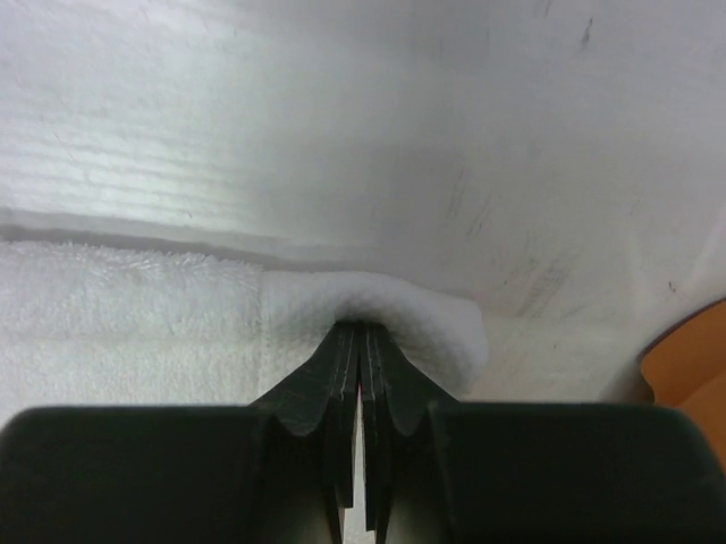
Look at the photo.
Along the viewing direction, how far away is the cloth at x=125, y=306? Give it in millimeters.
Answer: From the lens, the cloth at x=125, y=306 is about 132 millimeters away.
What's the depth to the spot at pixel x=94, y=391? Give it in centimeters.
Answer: The estimated depth of the spot at pixel x=94, y=391 from the camera is 14.8 centimeters.
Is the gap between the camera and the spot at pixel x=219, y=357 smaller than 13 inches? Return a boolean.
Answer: true
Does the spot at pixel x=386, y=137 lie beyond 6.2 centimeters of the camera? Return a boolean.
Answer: true
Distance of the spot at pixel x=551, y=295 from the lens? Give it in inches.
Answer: Relative to the camera, the spot at pixel x=551, y=295 sits at a depth of 6.3 inches.
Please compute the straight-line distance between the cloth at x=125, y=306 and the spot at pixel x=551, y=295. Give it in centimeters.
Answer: The 3D distance between the cloth at x=125, y=306 and the spot at pixel x=551, y=295 comes to 14.1 centimeters.
